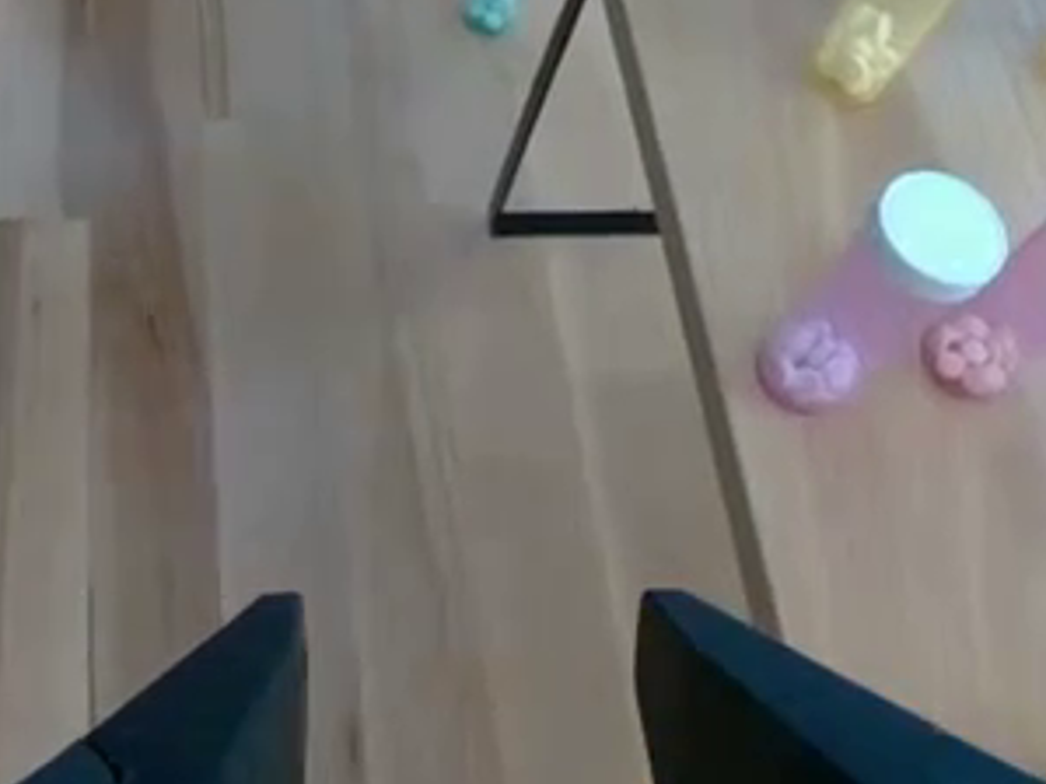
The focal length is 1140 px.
Once the photo is flipped left to right, which side of the frame holds the ribbed matt white plastic cap @ (939, 229), left or right?
=> left
To slide the ribbed matt white plastic cap @ (939, 229) toward the centre of the photo, which side of it should you push on, left or right?
=> right
